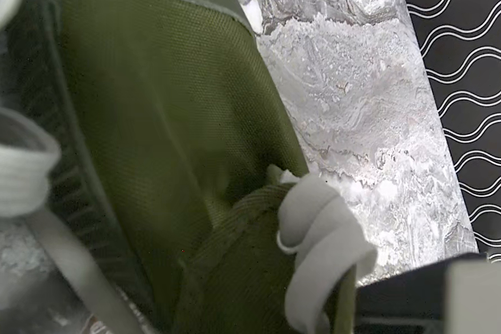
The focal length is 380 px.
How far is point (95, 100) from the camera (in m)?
0.11
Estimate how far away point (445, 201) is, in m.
0.45
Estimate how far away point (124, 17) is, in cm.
12.1
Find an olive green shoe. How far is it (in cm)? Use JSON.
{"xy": [136, 0], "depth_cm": 12.5}
